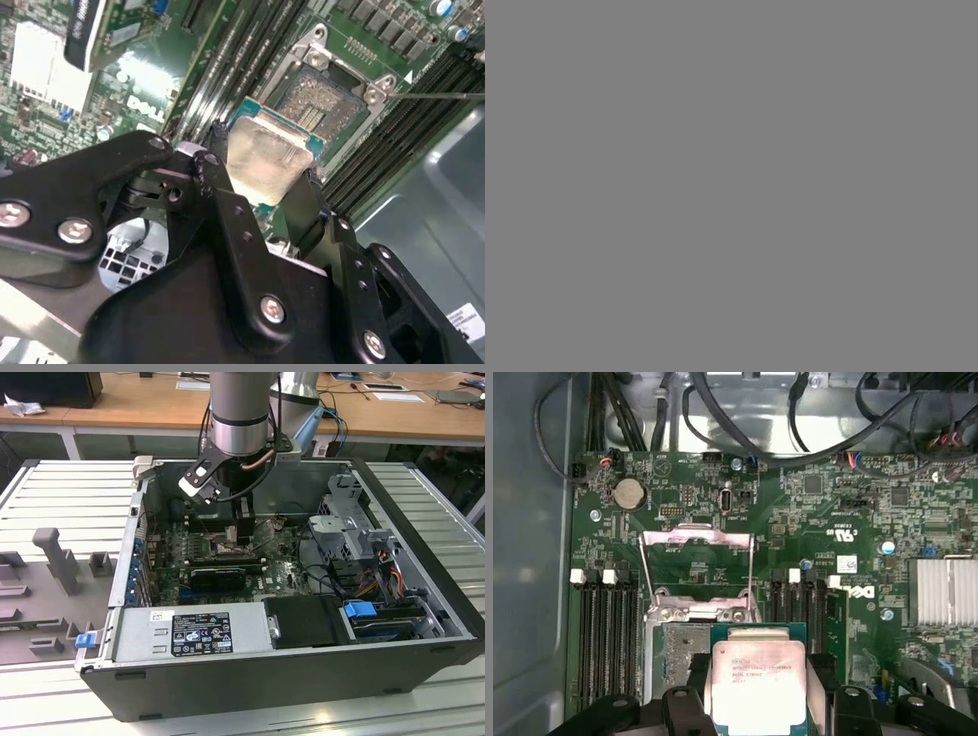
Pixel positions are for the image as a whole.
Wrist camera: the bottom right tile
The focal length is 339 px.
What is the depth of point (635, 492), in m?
0.222
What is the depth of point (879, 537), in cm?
22.3
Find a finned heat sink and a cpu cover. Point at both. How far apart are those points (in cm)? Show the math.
Finned heat sink: at (947, 592), depth ≈ 20.9 cm
Cpu cover: at (697, 535), depth ≈ 22.3 cm
Difference in the image plane ≈ 16.2 cm
Depth difference = 22.3 - 20.9 = 1.4 cm
Total distance = √(difference in the image plane² + depth difference²) = √(16.2² + 1.4²) = 16.3 cm
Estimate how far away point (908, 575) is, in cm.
22.2
